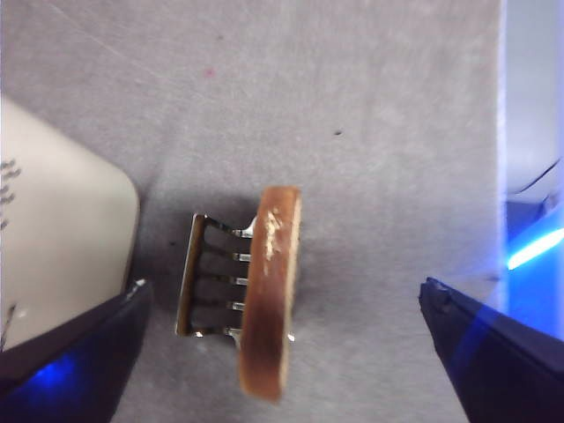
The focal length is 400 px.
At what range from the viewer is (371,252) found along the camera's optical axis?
312 mm

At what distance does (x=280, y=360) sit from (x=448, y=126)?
25.9 centimetres

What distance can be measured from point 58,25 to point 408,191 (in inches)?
15.34

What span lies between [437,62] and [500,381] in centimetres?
33.5

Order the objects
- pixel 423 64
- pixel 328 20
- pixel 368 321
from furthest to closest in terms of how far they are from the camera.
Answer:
pixel 328 20, pixel 423 64, pixel 368 321

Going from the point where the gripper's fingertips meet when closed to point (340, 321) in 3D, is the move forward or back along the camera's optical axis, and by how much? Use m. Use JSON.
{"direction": "forward", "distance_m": 0.170}

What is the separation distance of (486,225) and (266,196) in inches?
7.78

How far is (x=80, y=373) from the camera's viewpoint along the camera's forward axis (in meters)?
0.081

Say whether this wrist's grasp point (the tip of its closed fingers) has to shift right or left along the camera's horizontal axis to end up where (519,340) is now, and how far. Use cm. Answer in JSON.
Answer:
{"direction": "right", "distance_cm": 4.5}

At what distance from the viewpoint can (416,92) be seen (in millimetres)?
336

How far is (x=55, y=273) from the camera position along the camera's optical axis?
0.240 m

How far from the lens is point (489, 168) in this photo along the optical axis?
0.312 meters

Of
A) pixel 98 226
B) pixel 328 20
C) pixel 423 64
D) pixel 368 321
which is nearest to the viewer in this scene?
pixel 98 226

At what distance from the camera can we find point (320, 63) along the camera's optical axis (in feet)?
1.172

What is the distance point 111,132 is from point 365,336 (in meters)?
0.287

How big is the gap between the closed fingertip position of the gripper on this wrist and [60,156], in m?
0.183

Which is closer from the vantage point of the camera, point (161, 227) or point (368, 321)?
point (368, 321)

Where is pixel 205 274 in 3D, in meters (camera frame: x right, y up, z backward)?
(-0.067, -0.051, -0.324)

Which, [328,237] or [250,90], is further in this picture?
[250,90]

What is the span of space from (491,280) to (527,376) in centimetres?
24.4

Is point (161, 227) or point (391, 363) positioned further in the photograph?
point (161, 227)

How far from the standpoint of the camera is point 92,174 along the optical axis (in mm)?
270

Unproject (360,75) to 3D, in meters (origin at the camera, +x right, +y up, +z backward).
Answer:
(0.063, 0.119, -0.348)

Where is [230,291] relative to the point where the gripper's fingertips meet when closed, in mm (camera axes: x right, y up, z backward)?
(-47, -37, -188)

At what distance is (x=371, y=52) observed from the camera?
1.153ft

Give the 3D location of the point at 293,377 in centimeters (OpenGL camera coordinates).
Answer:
(0.4, -12.3, -29.7)

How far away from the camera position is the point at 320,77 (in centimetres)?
35.4
